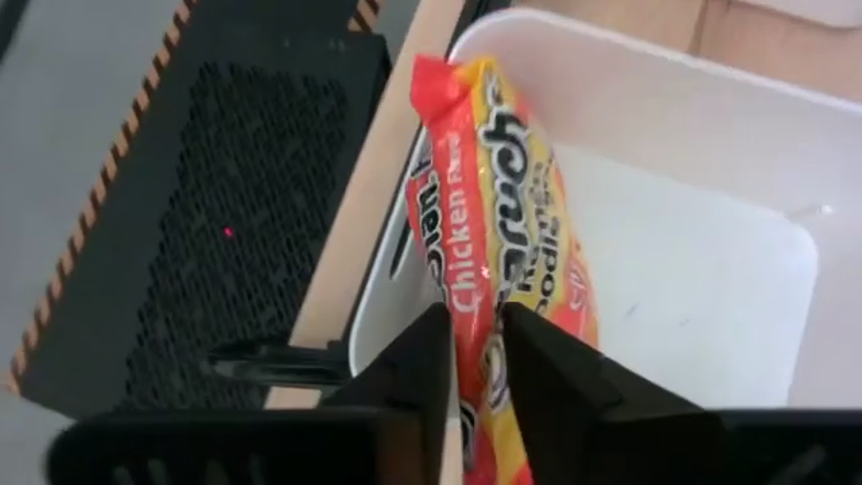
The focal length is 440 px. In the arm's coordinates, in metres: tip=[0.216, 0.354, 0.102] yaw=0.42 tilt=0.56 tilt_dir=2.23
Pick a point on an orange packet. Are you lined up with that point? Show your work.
Orange packet: at (501, 243)
Spot straight below the gripper: (475, 322)
Gap right in the image: about 0.006 m
Gap up in the image: about 0.017 m
Image right, in the arm's axes = (cos(yaw), sin(yaw)) = (cos(0.42), sin(0.42)) = (0.913, 0.408)
Image up, in the arm's axes = (-sin(yaw), cos(yaw)) = (-0.408, 0.913)
Move = gap right * image right + gap up * image up = 0.006 * (0.913, 0.408) + 0.017 * (-0.408, 0.913) = (-0.001, 0.018) m
Target = tip + move = (0.216, 0.354) + (-0.001, 0.018) = (0.215, 0.372) m
Length of the move = sqrt((-0.001)^2 + 0.018^2) = 0.018 m
Lined up (within 0.02 m)? 0.018 < 0.02, so yes
